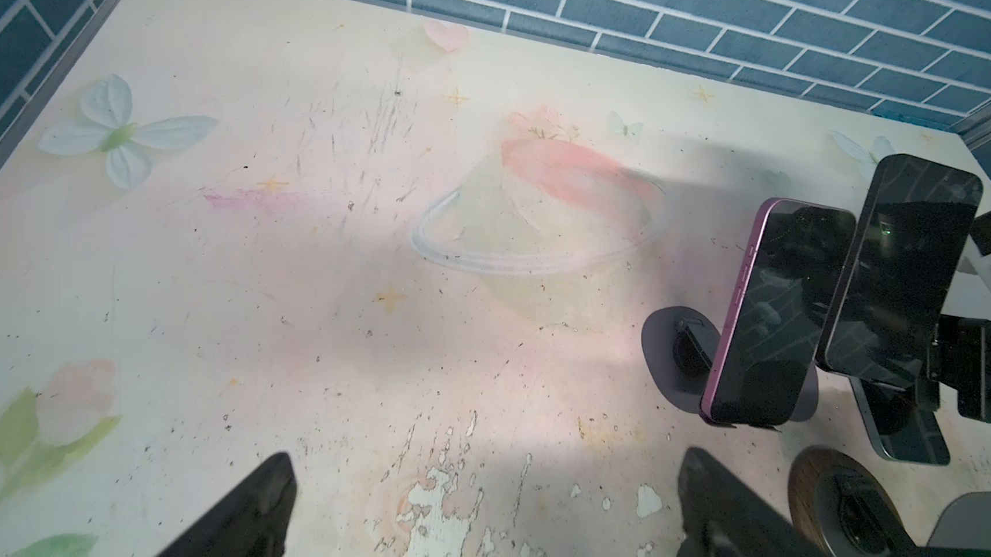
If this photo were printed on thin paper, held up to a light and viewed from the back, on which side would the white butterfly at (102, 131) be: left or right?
Right.
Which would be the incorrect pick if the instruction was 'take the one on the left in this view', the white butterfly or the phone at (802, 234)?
The phone.
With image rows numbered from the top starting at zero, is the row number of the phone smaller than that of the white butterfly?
No.
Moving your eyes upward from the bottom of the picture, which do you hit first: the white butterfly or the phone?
The phone.
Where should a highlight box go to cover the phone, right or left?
Right.
